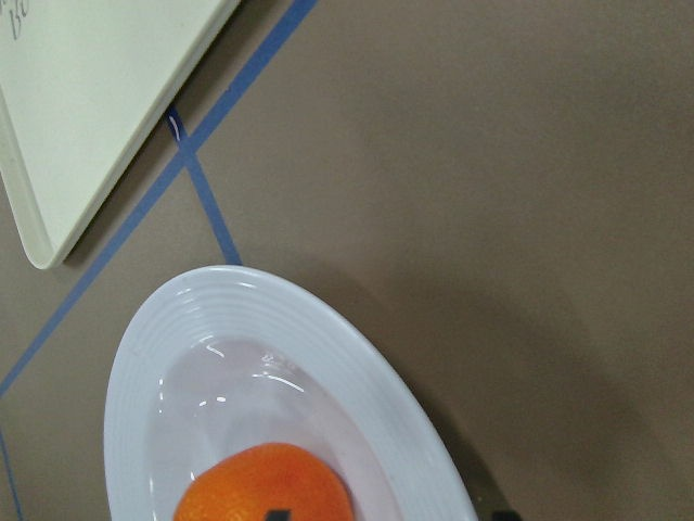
The orange at pixel [260, 483] and the round plate at pixel [140, 380] sit about ten centimetres from each other.
Point [235, 212] and point [349, 26] sit about ten centimetres from each other.
Point [267, 301] and point [677, 275] sit about thirteen centimetres from each other.
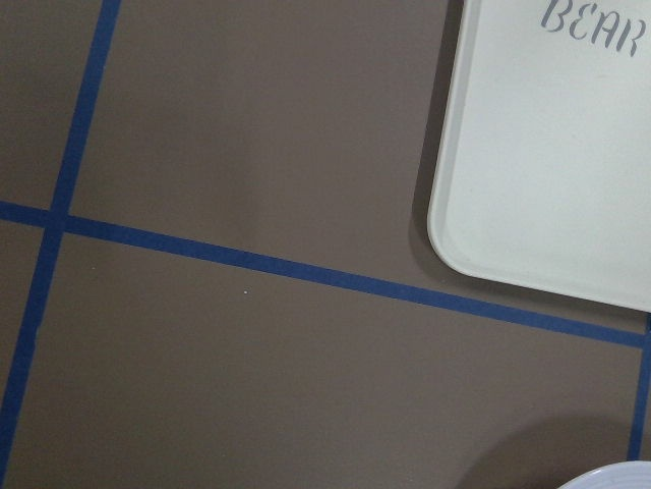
Point [115, 399] and the cream tray at pixel [550, 153] sit about thirty-two centimetres from each other.
Point [556, 44] and point [219, 163] sit about twenty-five centimetres from each other.
Point [224, 58] and point [461, 329] sit about twenty-three centimetres from each other.
